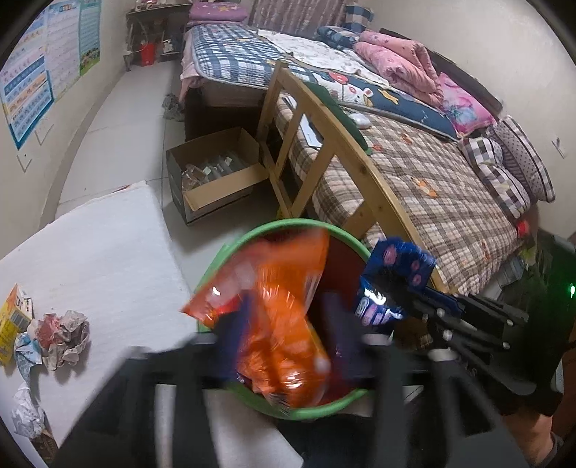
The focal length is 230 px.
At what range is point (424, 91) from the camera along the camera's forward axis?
1.130 metres

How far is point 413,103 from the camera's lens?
1.029m

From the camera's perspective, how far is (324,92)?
653 mm

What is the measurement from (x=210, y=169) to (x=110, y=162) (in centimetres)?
62.8

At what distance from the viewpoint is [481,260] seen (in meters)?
0.520

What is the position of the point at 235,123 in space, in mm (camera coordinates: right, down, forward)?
(-193, -406, 746)

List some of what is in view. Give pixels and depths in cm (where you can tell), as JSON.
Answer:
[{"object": "yellow box", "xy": [11, 324]}, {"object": "blue cookie wrapper", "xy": [390, 253], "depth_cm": 18.1}, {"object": "white-covered table", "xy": [106, 251], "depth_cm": 23.3}, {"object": "open cardboard box", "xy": [216, 170], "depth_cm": 76.5}, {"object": "orange snack wrapper", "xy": [282, 317]}]

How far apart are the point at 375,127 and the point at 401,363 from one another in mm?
876

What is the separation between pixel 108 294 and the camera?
0.680ft

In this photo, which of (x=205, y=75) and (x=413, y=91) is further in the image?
(x=413, y=91)

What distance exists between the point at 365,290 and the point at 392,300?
0.027 metres

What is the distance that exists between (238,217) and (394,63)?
1340 millimetres

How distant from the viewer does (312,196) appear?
532 millimetres

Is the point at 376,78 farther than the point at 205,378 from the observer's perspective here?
Yes

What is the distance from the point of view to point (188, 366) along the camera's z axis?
5.9 centimetres

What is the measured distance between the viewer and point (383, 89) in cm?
96.3

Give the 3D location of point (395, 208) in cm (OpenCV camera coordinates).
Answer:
(15.9, -3.8, 30.6)

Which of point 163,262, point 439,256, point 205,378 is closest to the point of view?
point 205,378
